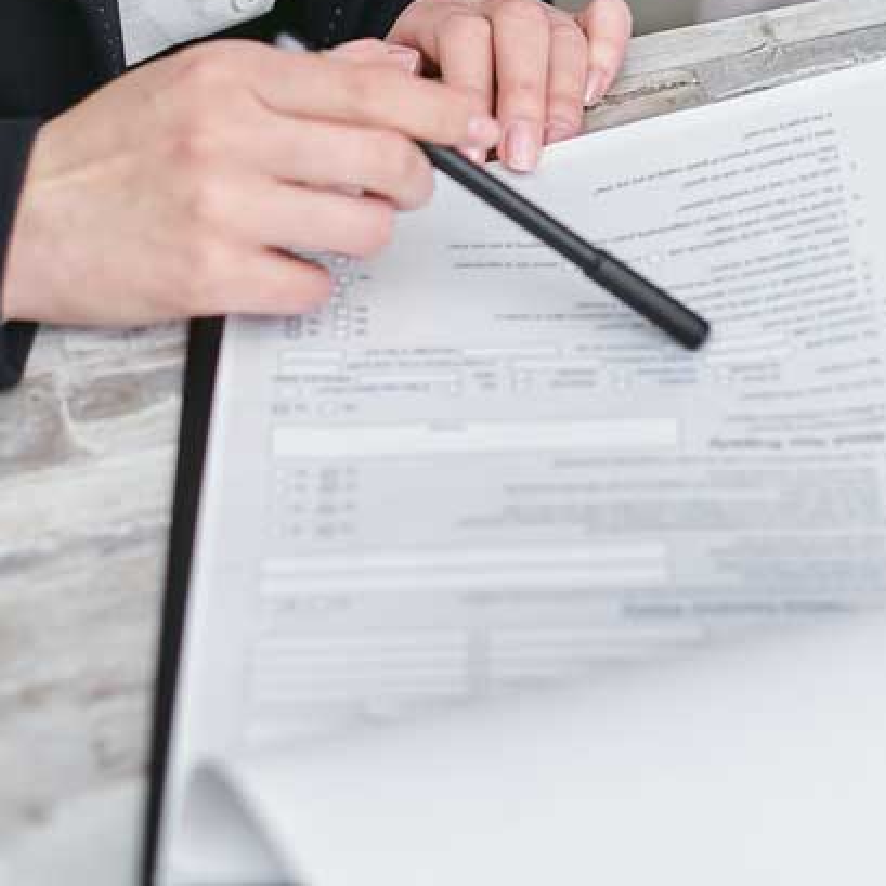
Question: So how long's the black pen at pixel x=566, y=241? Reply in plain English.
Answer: Measured along its longest side, the black pen at pixel x=566, y=241 is about 143 mm.

